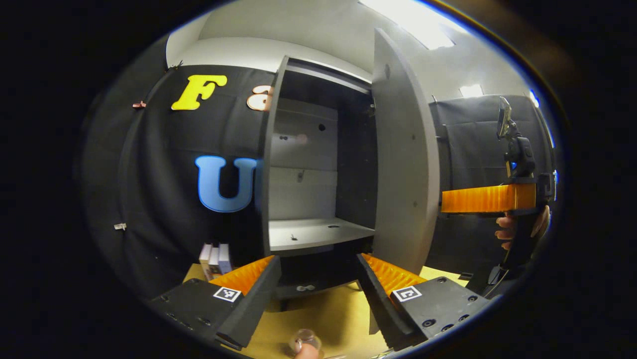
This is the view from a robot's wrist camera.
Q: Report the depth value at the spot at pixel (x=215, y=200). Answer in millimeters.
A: I'd estimate 675 millimeters.
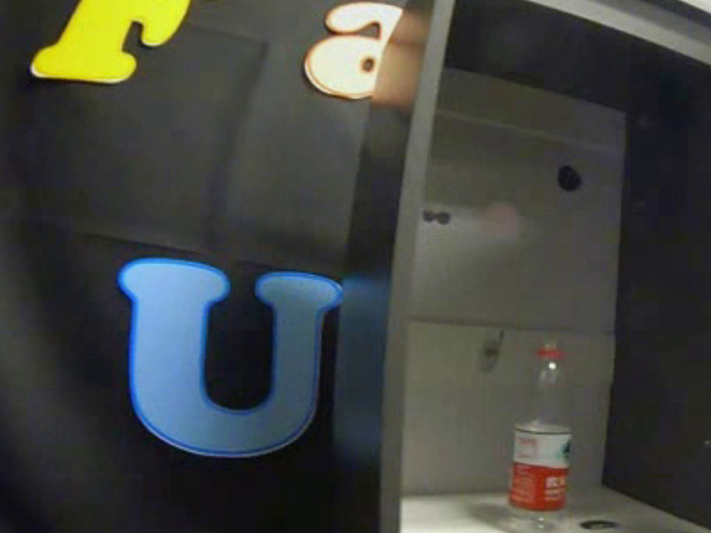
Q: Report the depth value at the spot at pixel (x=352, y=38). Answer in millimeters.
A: I'd estimate 979 millimeters.
